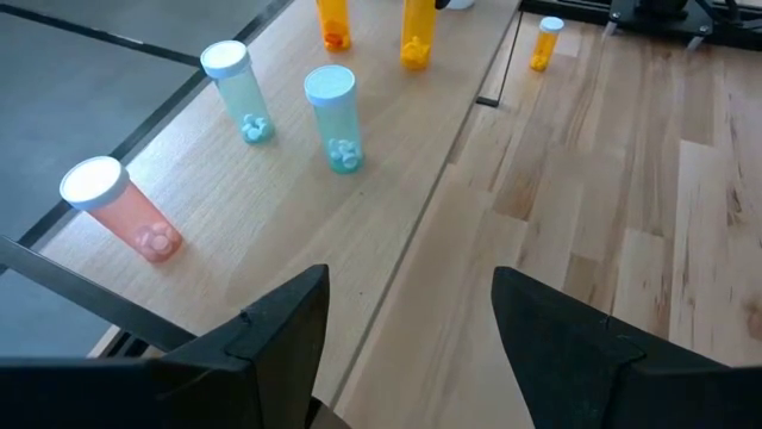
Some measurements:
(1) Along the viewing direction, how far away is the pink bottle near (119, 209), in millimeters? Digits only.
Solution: 175
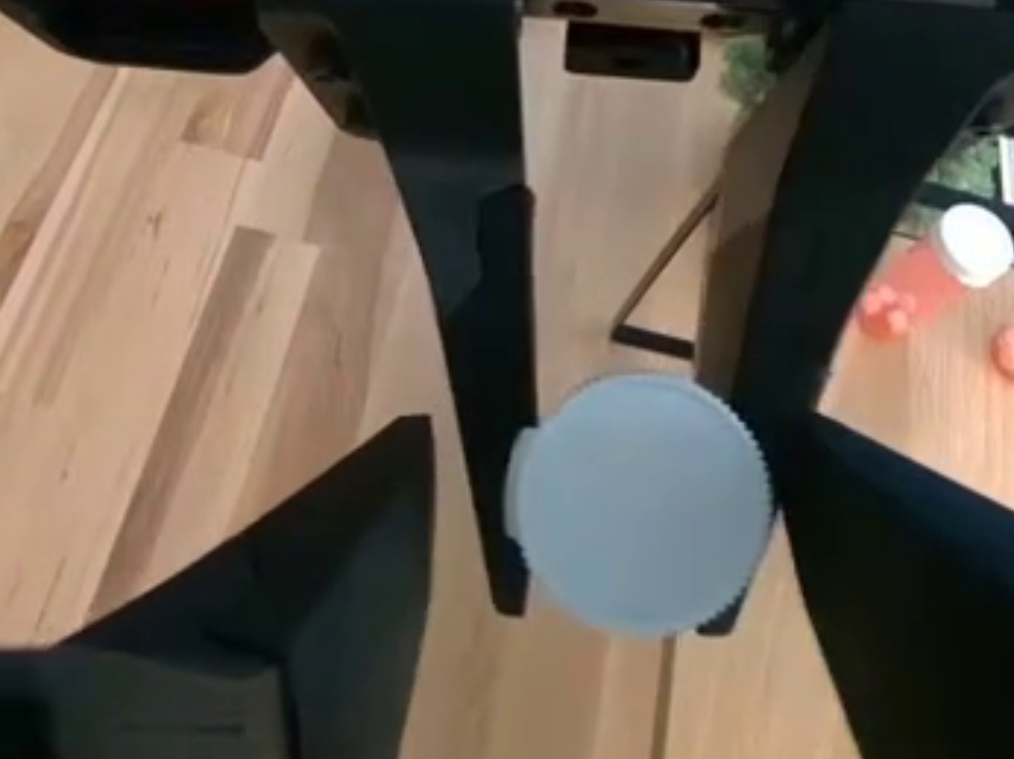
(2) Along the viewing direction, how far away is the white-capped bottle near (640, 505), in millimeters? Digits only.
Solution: 104
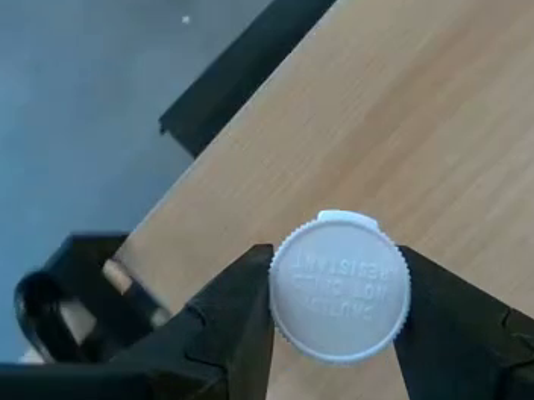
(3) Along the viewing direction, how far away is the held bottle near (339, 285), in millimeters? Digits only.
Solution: 90
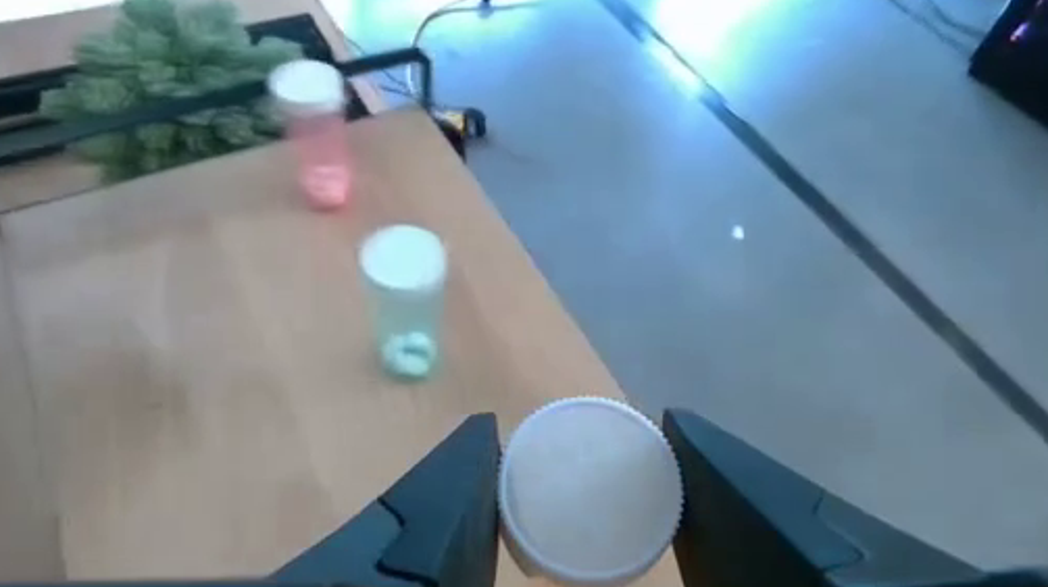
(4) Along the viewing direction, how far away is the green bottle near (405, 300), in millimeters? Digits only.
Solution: 215
